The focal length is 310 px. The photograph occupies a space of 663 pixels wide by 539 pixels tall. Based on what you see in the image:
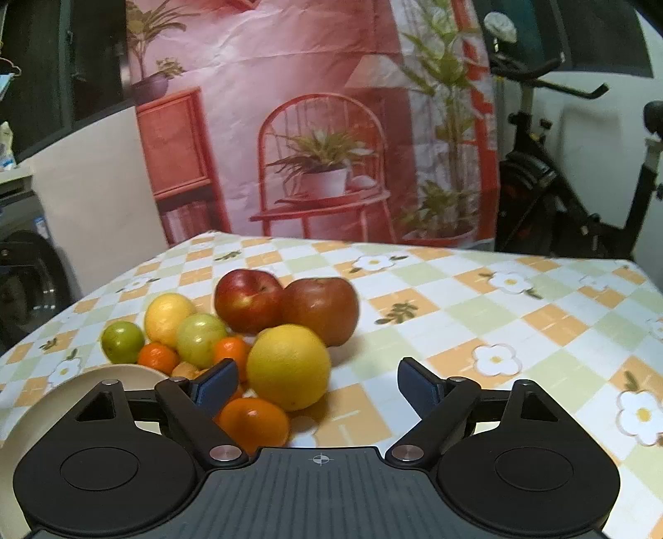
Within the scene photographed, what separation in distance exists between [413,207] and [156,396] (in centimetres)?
105.2

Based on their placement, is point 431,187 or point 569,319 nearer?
point 569,319

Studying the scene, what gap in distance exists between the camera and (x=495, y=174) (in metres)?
1.006

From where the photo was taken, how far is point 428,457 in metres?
0.056

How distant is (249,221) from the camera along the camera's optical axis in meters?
0.908

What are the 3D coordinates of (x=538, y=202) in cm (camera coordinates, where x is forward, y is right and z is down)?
(92.9, 84.5, -33.2)

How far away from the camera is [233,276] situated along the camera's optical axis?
270mm

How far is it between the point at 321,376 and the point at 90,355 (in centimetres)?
29.3

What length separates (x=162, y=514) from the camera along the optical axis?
0.036m

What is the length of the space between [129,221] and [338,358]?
117.6cm

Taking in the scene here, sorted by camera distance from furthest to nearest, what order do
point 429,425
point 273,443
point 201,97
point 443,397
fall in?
1. point 201,97
2. point 273,443
3. point 443,397
4. point 429,425

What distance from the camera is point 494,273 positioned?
32.8 centimetres

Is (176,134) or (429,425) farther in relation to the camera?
(176,134)

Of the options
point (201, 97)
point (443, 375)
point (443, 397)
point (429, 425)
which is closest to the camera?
point (429, 425)

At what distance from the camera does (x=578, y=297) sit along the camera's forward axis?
248 mm

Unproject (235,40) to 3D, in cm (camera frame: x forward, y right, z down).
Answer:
(65.4, -23.5, -72.0)

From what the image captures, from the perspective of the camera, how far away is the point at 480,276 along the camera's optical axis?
1.075 ft

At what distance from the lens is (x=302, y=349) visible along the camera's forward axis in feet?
0.609

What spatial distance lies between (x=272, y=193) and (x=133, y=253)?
686mm

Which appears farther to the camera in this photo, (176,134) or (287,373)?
(176,134)

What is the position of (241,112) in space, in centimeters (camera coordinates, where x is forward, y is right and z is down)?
(76.1, -21.7, -50.4)

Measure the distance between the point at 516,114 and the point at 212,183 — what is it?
45.50 inches

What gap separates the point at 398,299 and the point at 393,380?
0.385ft
